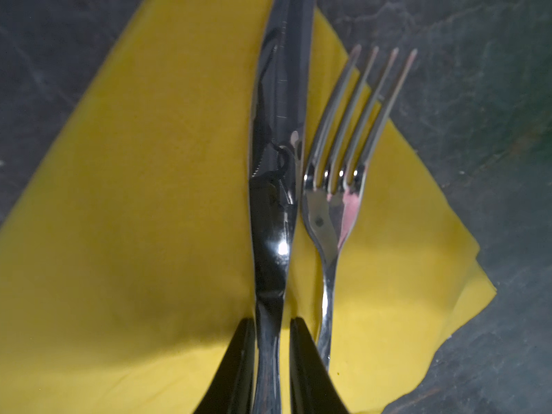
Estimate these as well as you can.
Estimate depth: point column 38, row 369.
3.0 inches.
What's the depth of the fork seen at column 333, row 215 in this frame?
3.3 inches.
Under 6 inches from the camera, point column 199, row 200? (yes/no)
Yes.
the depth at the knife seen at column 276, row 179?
2.8 inches.
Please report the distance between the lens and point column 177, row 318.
3.3 inches.
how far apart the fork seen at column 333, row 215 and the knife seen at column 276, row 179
1.0 inches.
